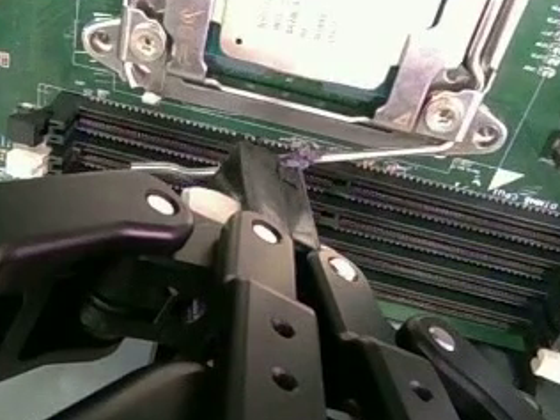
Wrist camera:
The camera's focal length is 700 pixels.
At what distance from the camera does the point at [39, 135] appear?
Somewhere near 164 mm.
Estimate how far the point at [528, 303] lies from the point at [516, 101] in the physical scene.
57 mm
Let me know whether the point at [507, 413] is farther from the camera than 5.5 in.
no
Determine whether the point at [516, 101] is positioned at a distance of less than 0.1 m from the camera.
no
